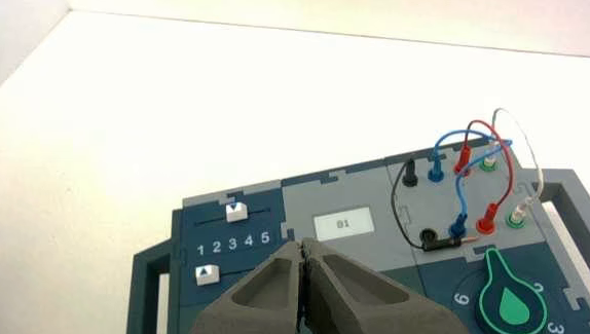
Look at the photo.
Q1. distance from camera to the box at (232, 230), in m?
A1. 0.395

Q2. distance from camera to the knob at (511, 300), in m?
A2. 0.300

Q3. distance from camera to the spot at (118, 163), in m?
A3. 0.585

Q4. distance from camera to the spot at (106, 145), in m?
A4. 0.611

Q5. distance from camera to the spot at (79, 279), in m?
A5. 0.491

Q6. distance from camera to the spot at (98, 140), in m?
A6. 0.620

